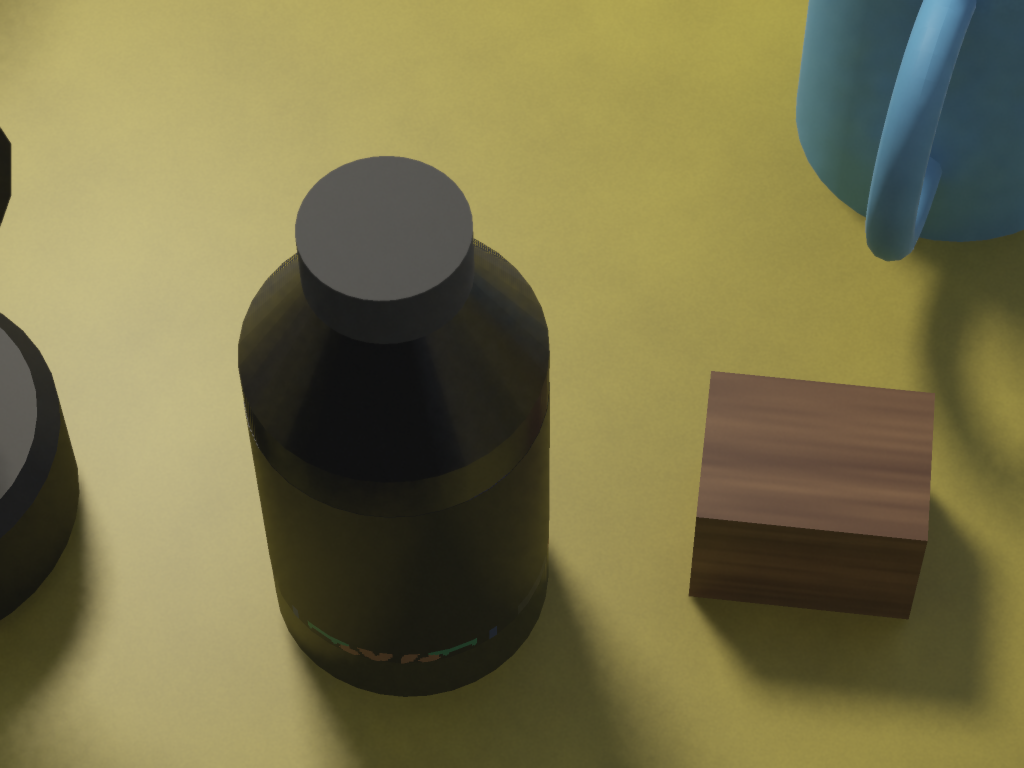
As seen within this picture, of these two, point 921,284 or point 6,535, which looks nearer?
point 6,535

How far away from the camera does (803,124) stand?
0.619m

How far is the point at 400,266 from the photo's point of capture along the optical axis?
460 millimetres

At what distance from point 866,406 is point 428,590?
99 mm

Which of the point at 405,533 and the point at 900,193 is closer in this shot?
the point at 405,533

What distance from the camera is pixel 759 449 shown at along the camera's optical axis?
544 mm

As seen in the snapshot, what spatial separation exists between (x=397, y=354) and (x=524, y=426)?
0.031 metres

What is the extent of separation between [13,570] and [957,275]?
0.214 m

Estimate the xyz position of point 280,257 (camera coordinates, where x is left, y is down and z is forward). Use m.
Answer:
(0.051, -0.028, 0.610)

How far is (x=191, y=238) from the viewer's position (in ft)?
2.009

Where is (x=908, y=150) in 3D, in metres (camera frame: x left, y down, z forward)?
(-0.077, -0.045, 0.534)

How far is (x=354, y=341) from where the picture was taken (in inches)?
18.50

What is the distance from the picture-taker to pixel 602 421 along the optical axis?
586mm

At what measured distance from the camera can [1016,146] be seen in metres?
0.583

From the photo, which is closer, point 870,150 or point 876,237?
point 876,237

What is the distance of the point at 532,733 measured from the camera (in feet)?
1.795

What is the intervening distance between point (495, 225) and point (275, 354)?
14.0 cm

